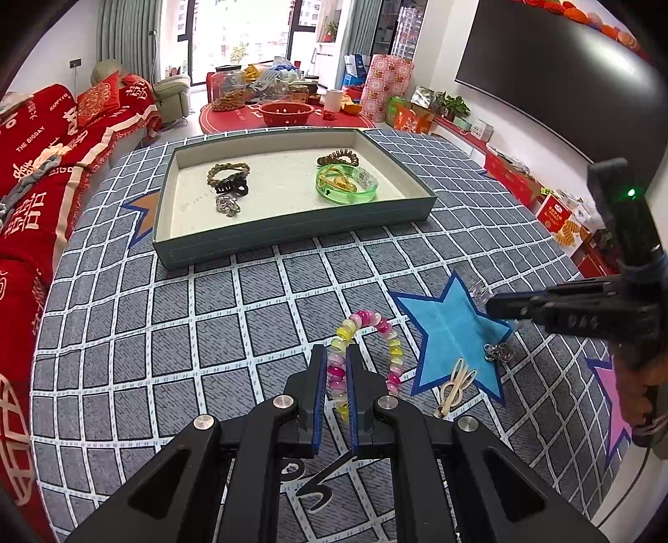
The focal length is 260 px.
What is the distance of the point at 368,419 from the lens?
74 mm

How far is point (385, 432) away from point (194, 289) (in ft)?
0.596

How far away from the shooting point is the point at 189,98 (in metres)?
1.670

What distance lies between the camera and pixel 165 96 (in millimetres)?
1370

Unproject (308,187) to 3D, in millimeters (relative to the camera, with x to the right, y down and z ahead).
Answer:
(-34, -118, 292)

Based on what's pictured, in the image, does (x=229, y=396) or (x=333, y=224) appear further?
(x=333, y=224)

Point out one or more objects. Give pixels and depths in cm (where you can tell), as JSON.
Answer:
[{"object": "green bangle", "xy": [347, 188]}, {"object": "beaded bracelet", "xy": [368, 355]}, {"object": "tray", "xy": [292, 234], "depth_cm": 22.7}, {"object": "blue star", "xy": [451, 334], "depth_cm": 19.9}, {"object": "pale hairpin", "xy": [455, 386], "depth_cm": 16.8}, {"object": "dark clip", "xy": [232, 188], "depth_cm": 26.0}]

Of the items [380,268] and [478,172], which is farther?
[478,172]

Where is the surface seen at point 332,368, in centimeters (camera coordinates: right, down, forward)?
(-0.2, 4.1, 12.3)

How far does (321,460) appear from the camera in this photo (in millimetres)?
130

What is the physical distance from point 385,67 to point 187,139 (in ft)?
8.032

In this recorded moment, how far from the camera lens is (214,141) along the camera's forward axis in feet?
0.965

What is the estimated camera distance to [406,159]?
406 mm

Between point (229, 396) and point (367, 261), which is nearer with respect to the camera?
point (229, 396)

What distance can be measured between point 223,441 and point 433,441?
0.209 feet

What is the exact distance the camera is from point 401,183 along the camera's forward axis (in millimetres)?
317

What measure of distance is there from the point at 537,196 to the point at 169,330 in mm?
1801

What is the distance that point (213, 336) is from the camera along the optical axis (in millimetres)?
168
